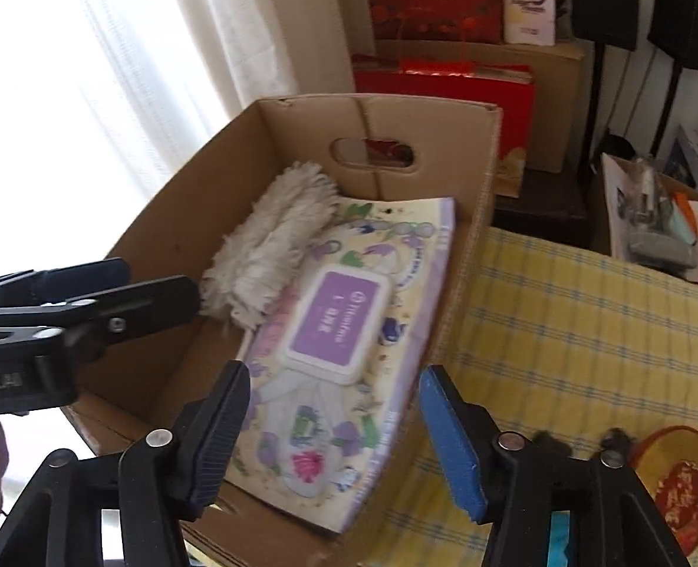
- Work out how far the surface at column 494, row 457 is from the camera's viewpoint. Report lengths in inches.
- Approximately 2.9 inches.
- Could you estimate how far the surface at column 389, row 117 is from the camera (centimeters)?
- Approximately 30.6 centimeters.
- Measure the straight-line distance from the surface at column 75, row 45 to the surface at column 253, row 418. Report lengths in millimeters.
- Approximately 380 millimeters.
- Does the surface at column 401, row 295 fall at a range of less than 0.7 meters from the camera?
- Yes.
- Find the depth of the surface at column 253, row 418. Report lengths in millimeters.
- Approximately 268 millimeters.
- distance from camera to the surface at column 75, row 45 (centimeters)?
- Approximately 21.0 centimeters.
